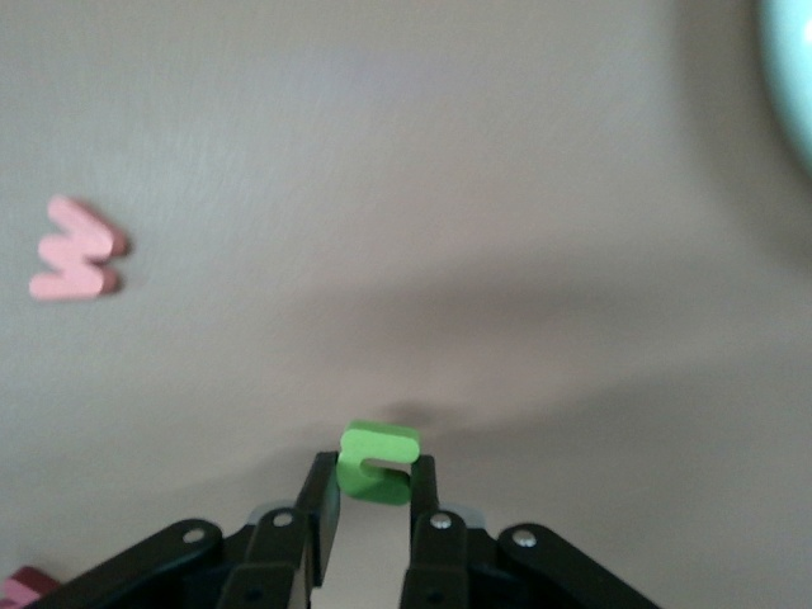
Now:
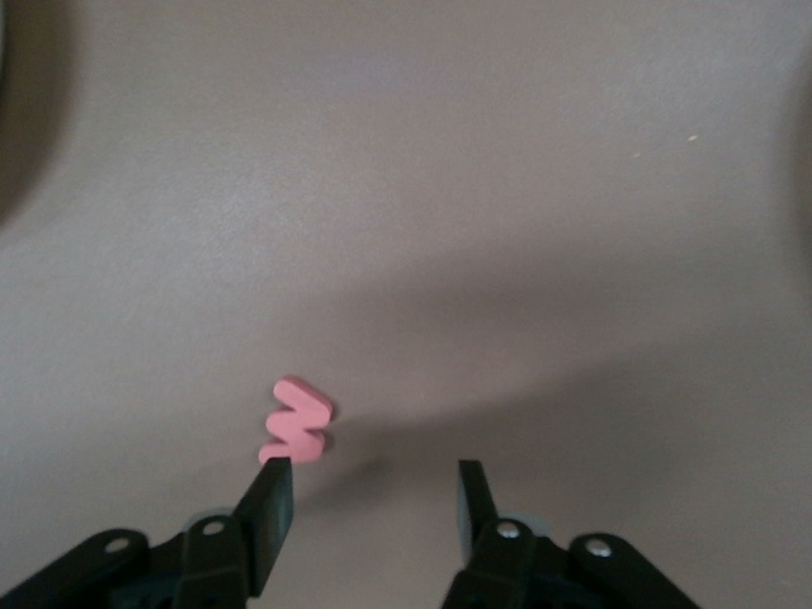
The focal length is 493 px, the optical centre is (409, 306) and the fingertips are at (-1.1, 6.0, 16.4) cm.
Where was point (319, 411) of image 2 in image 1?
[99, 242]
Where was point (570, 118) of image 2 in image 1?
out of view
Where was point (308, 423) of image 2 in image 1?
[86, 253]
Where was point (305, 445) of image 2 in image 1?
[81, 279]
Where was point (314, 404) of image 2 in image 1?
[93, 232]
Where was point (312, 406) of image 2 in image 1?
[91, 234]
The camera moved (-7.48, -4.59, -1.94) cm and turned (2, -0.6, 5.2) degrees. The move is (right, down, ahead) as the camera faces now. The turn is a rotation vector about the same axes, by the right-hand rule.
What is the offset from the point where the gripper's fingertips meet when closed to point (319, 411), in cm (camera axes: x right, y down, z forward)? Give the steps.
Same point in image 1: (99, 242)
Lens distortion: small
Without the rotation = (99, 242) rotated by (-2, 0.6, -5.2) degrees = (103, 288)
Disparity in x = 103 - 319 = -216 px
Pixels from centre = 103 - 409 = -306 px
Depth = (focal length * move right - pixels from centre * move ahead) / disparity = (493 * (-7.48) - (-306) * (-1.94)) / (-216) = (-3687.64 - 593.64) / (-216) = -4281.28 / (-216) = 19.8 cm
Right of the camera = (x - centre x) * depth / focal length = (319 - 409) * 19.8 / 493 = -3.6 cm
Down from the camera = (y - centre y) * depth / focal length = (411 - 306) * 19.8 / 493 = 4.2 cm
From the fingertips = (right, down, depth) - fingertips = (-3.6, 4.2, 19.8) - (-1.1, 6.0, 16.4) = (-2.5, -1.8, 3.4) cm
Is that point where the fingertips would close? no
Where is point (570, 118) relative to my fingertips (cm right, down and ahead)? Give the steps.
Same point in image 1: out of view, so can't triangulate
Depth by eye ≈ 19.3 cm
Right of the camera = (x - centre x) * depth / focal length = (570 - 409) * 19.3 / 493 = 6.3 cm
Down from the camera = (y - centre y) * depth / focal length = (118 - 306) * 19.3 / 493 = -7.4 cm
From the fingertips = (right, down, depth) - fingertips = (6.3, -7.4, 19.3) - (-1.1, 6.0, 16.4) = (7.4, -13.4, 2.9) cm
Is that point where the fingertips would close? no
